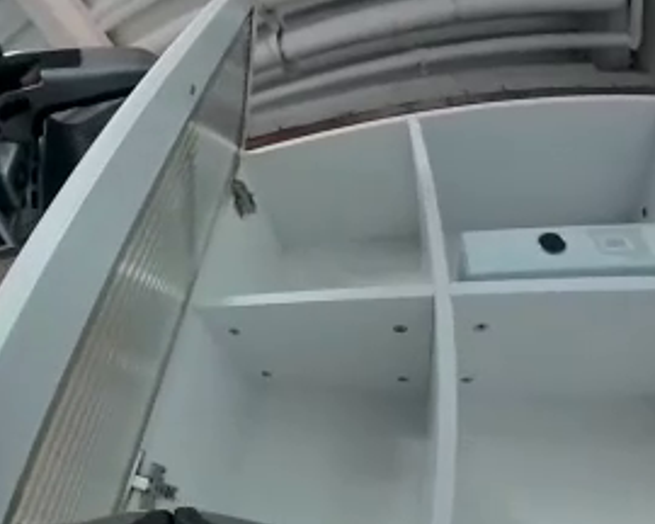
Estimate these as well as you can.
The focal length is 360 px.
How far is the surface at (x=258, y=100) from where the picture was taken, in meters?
1.263m
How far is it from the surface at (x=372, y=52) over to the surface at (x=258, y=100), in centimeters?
40.4cm
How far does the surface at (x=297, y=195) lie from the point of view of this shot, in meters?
0.693m
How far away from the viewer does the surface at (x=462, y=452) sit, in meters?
0.520m
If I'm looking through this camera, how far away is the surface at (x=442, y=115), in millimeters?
588mm
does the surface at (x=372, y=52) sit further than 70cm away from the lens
yes
